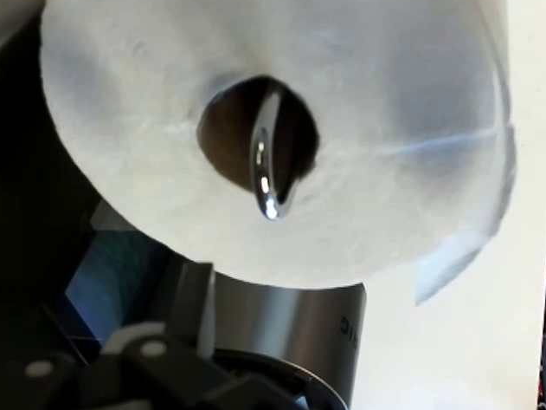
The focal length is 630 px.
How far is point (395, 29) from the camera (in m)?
0.160
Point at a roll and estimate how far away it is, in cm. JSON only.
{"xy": [329, 1], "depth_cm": 16.0}
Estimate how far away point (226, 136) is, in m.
0.203
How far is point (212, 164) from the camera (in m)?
0.211
